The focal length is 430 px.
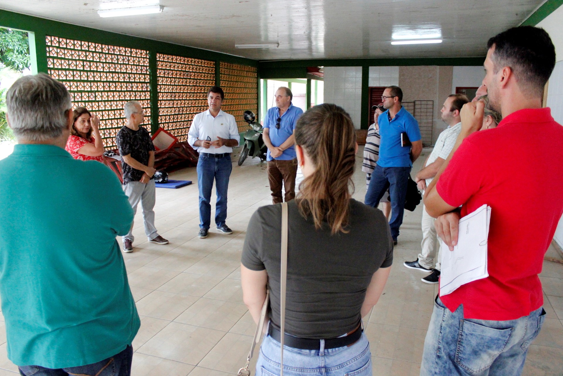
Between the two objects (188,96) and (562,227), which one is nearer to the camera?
(562,227)

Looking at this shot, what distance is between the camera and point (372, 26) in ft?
27.0

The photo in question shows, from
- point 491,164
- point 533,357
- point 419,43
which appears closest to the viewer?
point 491,164

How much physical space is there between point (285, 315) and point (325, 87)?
48.7 ft

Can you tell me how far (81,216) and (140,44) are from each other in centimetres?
914

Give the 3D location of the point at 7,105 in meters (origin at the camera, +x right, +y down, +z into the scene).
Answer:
(-0.83, -0.25, 1.31)

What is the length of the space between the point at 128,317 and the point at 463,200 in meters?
1.19

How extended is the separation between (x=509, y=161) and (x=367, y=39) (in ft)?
31.8

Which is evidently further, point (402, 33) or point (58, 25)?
point (402, 33)

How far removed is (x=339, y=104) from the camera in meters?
15.6

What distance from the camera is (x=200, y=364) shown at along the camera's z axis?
262cm

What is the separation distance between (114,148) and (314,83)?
17.4 meters

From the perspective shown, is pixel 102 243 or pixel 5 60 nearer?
pixel 102 243

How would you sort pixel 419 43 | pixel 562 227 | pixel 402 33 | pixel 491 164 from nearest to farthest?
pixel 491 164 < pixel 562 227 < pixel 402 33 < pixel 419 43

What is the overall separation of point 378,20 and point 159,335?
659 cm

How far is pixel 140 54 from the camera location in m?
9.55

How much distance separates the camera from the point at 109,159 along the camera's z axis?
5695 millimetres

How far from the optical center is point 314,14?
698 cm

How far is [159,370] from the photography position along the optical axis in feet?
8.40

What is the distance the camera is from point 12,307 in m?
1.34

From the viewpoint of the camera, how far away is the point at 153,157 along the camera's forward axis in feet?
15.4

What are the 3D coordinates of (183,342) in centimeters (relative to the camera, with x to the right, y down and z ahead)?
(-65, 102, 287)

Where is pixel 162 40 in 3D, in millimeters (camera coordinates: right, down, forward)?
(-2787, -3462, 10125)
